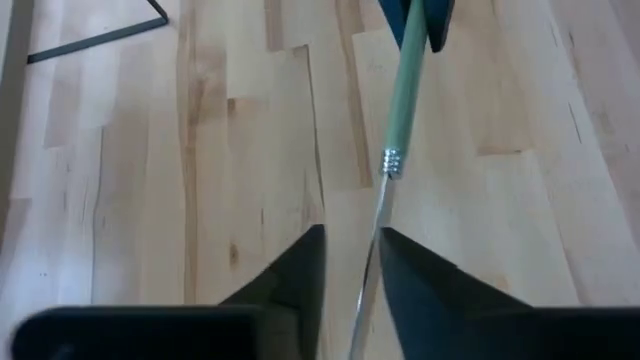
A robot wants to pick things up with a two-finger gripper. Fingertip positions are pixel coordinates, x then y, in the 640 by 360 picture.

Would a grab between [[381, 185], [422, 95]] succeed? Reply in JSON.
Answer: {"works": false, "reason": "too_narrow"}

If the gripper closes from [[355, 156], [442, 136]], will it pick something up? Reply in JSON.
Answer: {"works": true}

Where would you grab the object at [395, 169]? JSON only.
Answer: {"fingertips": [[365, 133], [435, 143]]}

